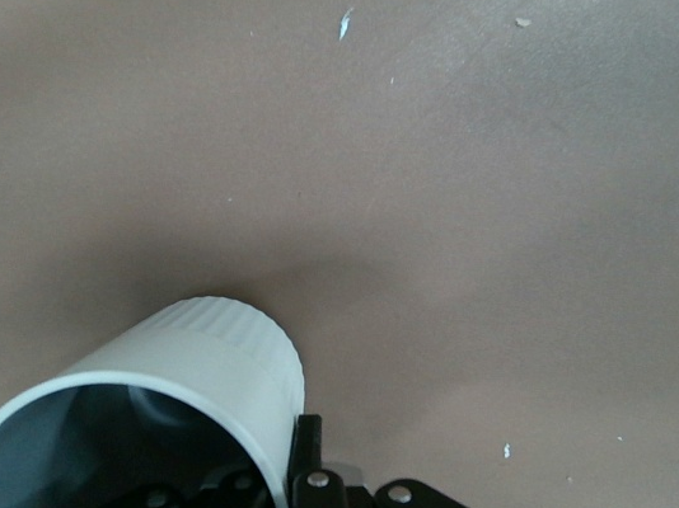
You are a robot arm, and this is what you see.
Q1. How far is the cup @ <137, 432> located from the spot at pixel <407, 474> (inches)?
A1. 4.4

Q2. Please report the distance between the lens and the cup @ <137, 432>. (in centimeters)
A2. 18.4

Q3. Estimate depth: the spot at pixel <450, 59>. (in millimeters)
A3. 176

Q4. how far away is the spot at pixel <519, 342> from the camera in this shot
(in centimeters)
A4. 19.6

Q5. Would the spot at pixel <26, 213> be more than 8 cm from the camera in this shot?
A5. Yep

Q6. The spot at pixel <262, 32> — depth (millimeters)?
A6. 176

